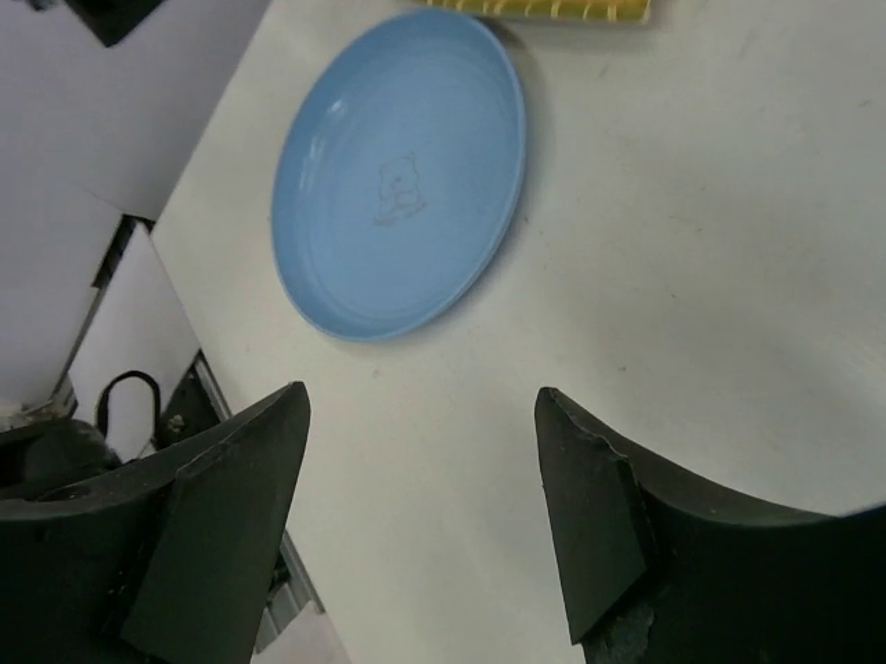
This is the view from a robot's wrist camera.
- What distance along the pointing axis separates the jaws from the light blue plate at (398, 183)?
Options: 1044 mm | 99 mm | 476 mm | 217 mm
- 217 mm
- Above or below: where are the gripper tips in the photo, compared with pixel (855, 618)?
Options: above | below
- above
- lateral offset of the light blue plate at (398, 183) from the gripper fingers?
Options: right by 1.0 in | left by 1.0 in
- left by 1.0 in
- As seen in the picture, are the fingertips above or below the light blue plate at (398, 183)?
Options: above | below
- below
